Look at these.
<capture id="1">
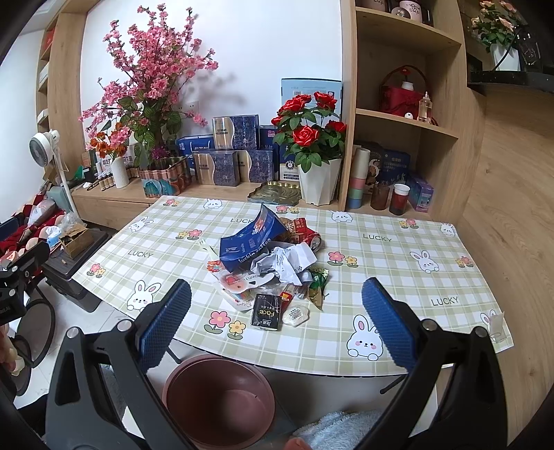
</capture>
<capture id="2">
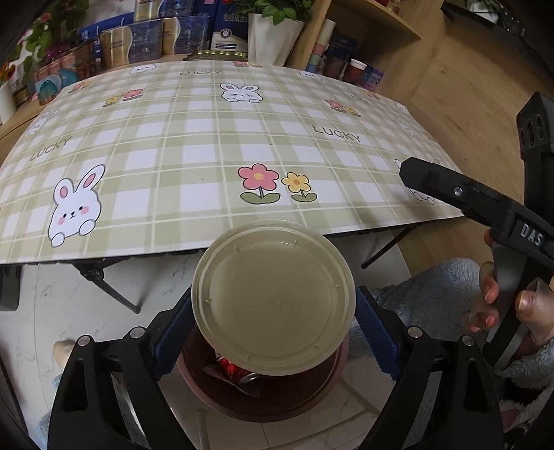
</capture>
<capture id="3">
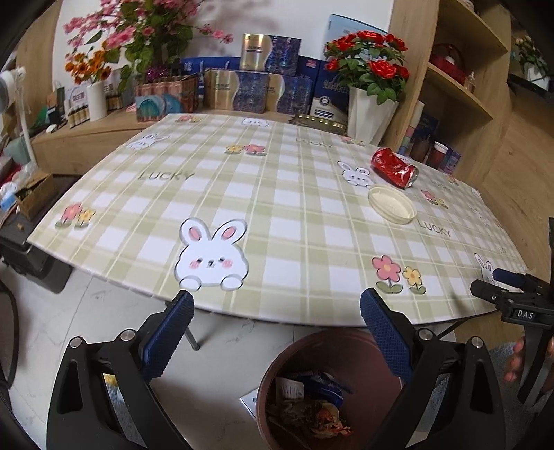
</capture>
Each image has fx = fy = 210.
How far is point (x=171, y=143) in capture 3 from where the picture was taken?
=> Point (x=171, y=143) in capture 3 sits about 38.1 cm away.
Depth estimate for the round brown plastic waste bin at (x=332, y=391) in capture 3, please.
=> Approximately 36.9 cm.
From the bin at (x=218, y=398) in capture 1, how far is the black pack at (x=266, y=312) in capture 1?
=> approx 45.2 cm
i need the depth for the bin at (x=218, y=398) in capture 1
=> 48.6 cm or so.
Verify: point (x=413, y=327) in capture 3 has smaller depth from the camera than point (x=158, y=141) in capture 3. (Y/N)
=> Y.
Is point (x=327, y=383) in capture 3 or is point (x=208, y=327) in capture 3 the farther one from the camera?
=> Point (x=208, y=327) in capture 3 is more distant.
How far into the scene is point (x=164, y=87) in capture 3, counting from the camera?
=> Roughly 51.3 cm from the viewpoint.
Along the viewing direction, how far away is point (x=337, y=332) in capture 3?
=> 31.9 cm or so.
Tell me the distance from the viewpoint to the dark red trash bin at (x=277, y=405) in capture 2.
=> About 24.0 cm from the camera.
